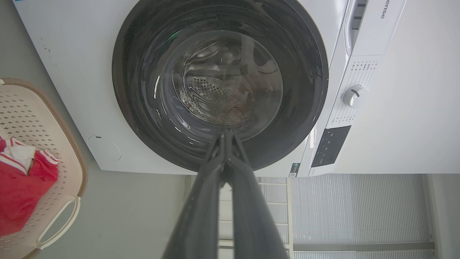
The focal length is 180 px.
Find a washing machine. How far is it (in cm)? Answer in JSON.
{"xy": [173, 70], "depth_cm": 47.1}
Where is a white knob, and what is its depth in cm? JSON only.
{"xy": [355, 95], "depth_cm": 44.2}
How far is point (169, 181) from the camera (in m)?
1.383
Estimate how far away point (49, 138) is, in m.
0.384
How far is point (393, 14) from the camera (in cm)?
35.3
